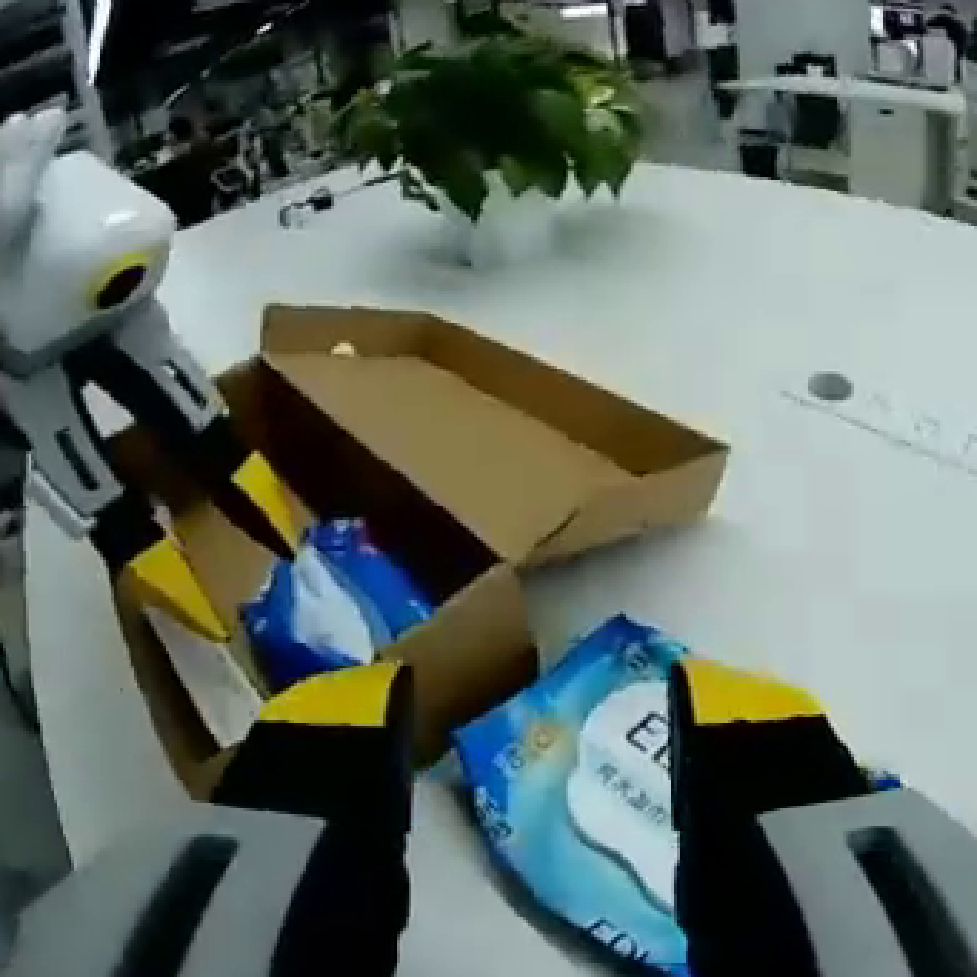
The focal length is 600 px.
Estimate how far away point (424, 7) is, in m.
5.370
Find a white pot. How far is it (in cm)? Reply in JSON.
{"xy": [512, 229], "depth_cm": 71.8}
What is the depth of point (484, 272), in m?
0.733
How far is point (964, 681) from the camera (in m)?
0.219
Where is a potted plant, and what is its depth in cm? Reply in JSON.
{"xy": [487, 127], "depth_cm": 61.0}
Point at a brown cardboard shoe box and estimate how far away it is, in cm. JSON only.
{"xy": [487, 464], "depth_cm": 31.8}
